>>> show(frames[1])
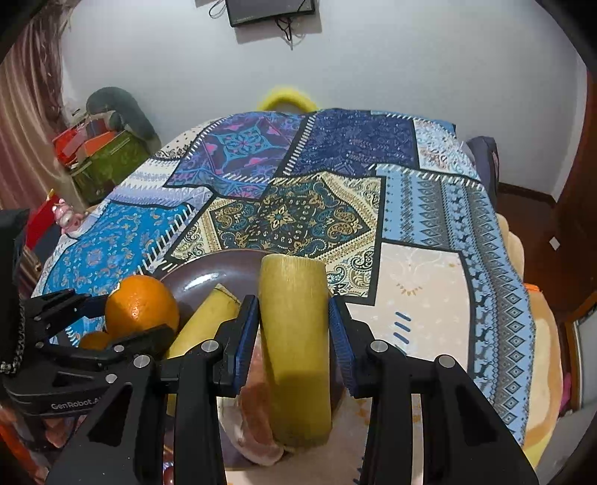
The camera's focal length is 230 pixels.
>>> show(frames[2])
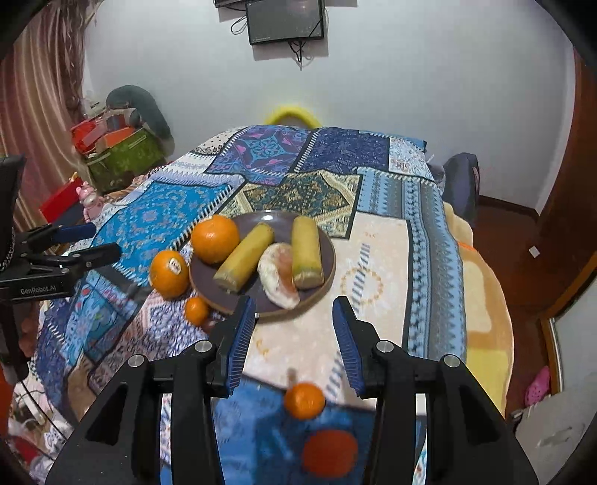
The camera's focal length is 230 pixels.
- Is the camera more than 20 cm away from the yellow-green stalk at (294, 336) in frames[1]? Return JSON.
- {"estimate": false}
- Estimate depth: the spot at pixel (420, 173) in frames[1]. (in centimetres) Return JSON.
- {"estimate_cm": 28.1}
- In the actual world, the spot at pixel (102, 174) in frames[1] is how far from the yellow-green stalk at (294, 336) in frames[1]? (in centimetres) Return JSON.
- {"estimate_cm": 147.5}
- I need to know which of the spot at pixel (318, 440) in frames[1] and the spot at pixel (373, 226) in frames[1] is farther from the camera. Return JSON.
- {"estimate": "spot at pixel (373, 226) in frames[1]"}
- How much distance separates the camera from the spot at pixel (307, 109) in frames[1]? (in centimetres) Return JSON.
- {"estimate_cm": 101.7}
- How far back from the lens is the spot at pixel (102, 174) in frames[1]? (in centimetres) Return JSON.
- {"estimate_cm": 95.8}
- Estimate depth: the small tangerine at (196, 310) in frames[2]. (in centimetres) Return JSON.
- {"estimate_cm": 24.0}
